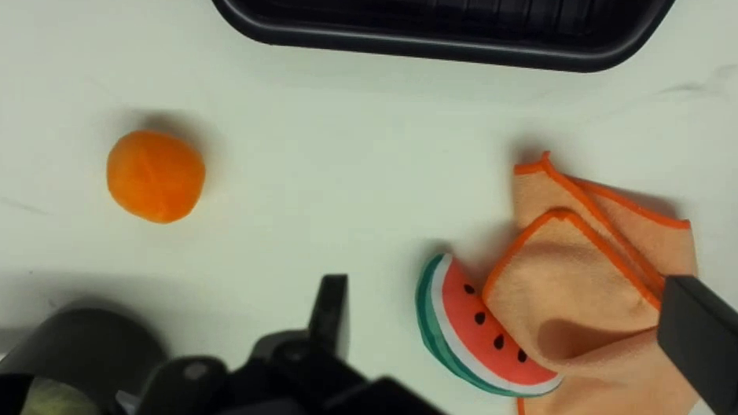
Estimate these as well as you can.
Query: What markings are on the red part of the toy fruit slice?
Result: Dark seed-shaped spots
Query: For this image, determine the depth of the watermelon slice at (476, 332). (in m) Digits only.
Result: 0.382
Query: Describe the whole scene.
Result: Several items are spread out on a pale surface, including a round orange object, a toy watermelon slice and a folded orange cloth. A black tray-like container sits at the top edge. Dark gripper parts and a dark rounded object show along the lower part of the view.
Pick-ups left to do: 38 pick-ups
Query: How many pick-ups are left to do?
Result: There are 38 pick-ups left to do.
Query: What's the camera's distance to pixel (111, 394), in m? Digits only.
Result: 0.366
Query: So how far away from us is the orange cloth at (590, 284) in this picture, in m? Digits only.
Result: 0.372
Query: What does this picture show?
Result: It shows a gripper's view of a pale surface with a toy watermelon slice, an orange cloth, a round orange object and a black container.
